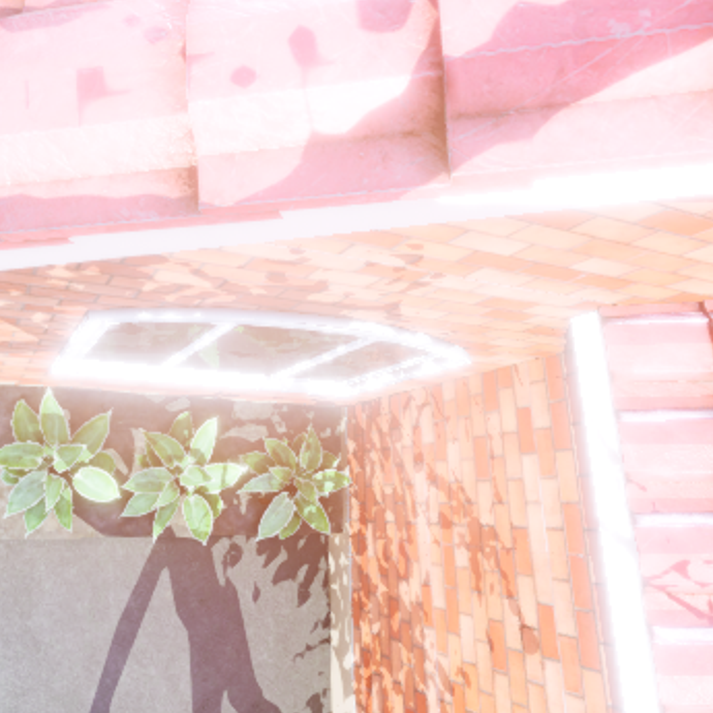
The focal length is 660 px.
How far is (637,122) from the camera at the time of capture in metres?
0.96

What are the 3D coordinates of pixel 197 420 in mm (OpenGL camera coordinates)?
(-1218, -461, -4951)

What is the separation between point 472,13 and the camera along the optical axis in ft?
3.08

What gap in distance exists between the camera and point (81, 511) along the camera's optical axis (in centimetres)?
441

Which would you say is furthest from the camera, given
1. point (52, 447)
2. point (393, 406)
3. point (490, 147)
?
point (393, 406)

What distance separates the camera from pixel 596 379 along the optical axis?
2.85 m

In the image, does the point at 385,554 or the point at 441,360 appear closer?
the point at 441,360

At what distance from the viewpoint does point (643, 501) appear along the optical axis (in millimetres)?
2643

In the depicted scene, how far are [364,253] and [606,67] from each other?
1.22 m

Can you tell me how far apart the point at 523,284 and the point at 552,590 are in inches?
73.6

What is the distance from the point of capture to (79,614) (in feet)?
14.9

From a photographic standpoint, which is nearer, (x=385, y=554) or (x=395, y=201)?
(x=395, y=201)

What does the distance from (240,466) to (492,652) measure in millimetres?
2121

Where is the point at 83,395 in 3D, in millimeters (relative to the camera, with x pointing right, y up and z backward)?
(-1942, -264, -4543)

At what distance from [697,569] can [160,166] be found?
2319 mm

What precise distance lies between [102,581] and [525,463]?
2.98m

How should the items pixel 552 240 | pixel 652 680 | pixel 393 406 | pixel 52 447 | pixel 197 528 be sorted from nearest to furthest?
pixel 552 240
pixel 652 680
pixel 52 447
pixel 197 528
pixel 393 406

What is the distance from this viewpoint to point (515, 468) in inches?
153

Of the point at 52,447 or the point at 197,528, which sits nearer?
the point at 52,447

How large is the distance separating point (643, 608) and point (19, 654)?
3782 millimetres

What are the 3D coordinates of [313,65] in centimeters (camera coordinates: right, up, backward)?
(-7, 46, -99)

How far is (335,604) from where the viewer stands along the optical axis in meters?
5.44

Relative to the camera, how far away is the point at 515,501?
153 inches
